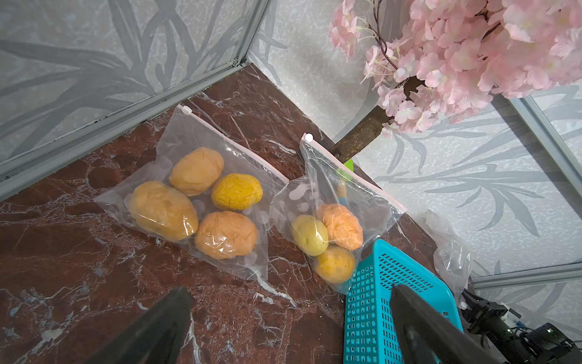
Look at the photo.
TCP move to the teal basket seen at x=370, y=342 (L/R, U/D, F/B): right 4.8 in; down 10.0 in; forward 4.3 in
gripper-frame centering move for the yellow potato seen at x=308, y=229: right 1.3 in; down 5.5 in
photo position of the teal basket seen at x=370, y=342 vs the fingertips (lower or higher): lower
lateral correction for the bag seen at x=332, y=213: right
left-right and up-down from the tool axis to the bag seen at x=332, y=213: right 3.1 in; down 5.0 in
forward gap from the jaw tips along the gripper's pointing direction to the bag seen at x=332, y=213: 9.6 in
